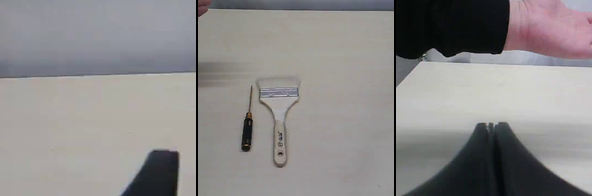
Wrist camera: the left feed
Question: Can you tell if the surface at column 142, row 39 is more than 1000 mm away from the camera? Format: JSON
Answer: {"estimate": false}

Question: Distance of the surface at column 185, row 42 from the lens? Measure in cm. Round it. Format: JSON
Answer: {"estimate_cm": 67}

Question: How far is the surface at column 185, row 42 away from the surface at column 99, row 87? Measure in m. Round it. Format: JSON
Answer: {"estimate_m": 0.13}

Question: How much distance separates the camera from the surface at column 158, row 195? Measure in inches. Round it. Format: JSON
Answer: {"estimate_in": 4}

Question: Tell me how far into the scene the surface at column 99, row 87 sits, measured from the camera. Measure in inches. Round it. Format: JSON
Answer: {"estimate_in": 26}

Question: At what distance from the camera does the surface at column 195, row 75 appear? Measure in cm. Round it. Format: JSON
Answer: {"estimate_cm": 66}

